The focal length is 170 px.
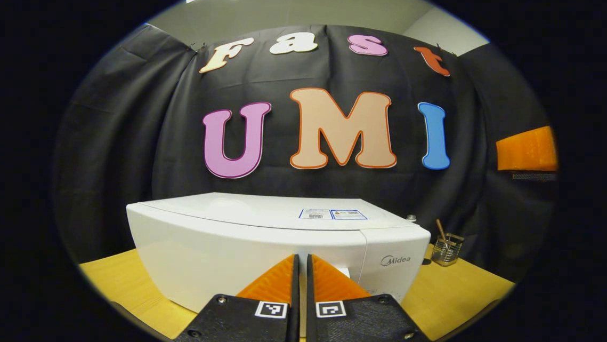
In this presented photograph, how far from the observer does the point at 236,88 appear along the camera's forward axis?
0.58 meters

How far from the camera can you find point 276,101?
53.4 centimetres

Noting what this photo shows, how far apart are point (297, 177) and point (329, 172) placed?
95 millimetres

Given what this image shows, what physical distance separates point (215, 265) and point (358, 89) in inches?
25.07

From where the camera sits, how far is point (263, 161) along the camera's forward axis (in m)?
0.53

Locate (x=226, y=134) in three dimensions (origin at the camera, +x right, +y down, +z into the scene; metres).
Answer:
(-0.282, -0.156, 0.573)

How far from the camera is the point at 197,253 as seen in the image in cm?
13.7

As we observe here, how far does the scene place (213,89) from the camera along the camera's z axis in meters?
0.61

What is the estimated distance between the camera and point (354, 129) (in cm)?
48.7

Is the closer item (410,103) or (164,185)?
(410,103)

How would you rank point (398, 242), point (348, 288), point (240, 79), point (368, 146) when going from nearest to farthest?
point (348, 288), point (398, 242), point (368, 146), point (240, 79)

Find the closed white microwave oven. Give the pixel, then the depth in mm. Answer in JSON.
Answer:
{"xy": [260, 241], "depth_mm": 133}

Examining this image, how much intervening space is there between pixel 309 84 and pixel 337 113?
168 mm

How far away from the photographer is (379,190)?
49.0 cm

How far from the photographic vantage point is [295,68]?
1.794 feet

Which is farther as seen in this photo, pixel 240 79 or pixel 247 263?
pixel 240 79

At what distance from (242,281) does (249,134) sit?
508 millimetres

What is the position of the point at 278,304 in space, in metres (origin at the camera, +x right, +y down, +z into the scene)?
(-0.013, 0.077, 0.061)
